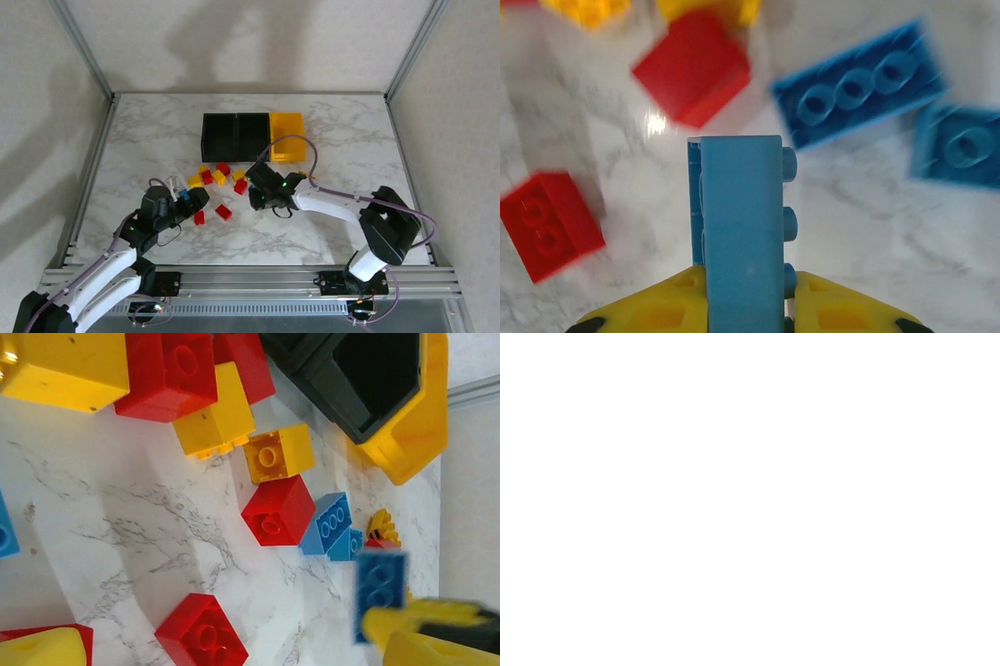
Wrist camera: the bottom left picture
Which way, and how far, should the hand shift sideways to be centered on the red brick at [202, 643]? In metres, please.
Answer:
0.017 meters to the left
How far forward of the tool tip is the red brick at [202, 643], along the tool axis? In metres, please.
Answer:
0.061 meters
